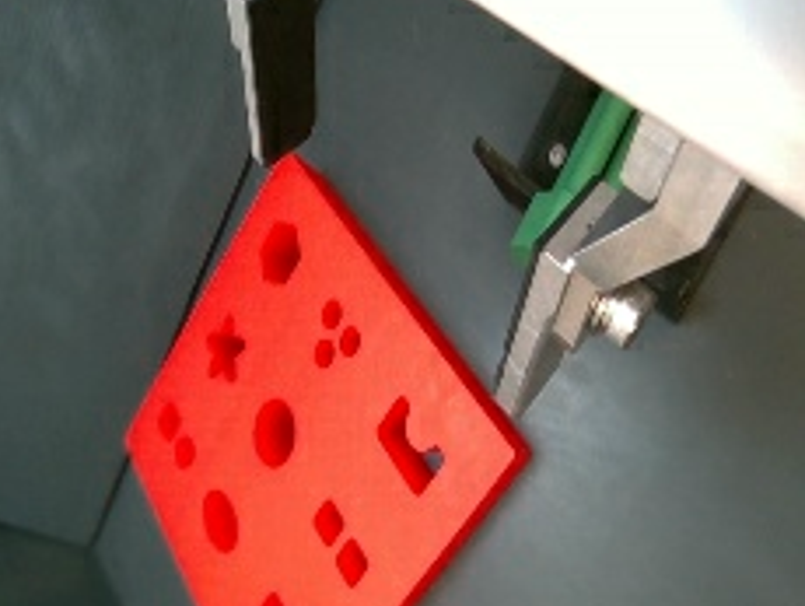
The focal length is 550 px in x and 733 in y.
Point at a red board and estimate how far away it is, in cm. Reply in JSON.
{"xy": [309, 450], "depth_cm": 36.8}
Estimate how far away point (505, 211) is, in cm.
36.6
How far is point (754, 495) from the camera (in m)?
0.289
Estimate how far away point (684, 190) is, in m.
0.088
